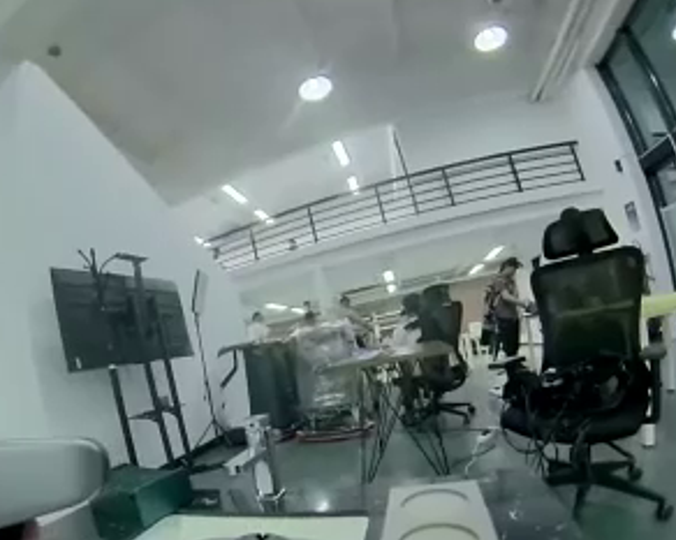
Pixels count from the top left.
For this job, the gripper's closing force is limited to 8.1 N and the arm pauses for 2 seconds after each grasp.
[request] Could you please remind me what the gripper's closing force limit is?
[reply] The gripper's closing force is limited to 8.1 N.
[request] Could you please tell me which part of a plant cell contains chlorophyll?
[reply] Chlorophyll is found in the chloroplasts of a plant cell.
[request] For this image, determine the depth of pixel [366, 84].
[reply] 20.1 ft.
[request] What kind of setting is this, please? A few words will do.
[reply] An indoor workspace or lab
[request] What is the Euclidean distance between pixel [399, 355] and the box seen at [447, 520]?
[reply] 4.1 ft.
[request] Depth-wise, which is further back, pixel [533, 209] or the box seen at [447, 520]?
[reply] Pixel [533, 209].
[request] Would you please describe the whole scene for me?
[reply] The photo shows a tilted view of a bright, high-ceilinged indoor workspace with white walls and an upper level behind a dark railing. There are black office chairs, a table with thin metal legs, and a screen on a stand to the left. A person in a patterned top and dark cap stands in the background, and part of a work surface with objects on it is visible in the foreground.
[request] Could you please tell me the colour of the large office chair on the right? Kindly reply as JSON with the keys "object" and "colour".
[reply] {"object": "office chair", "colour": "black"}
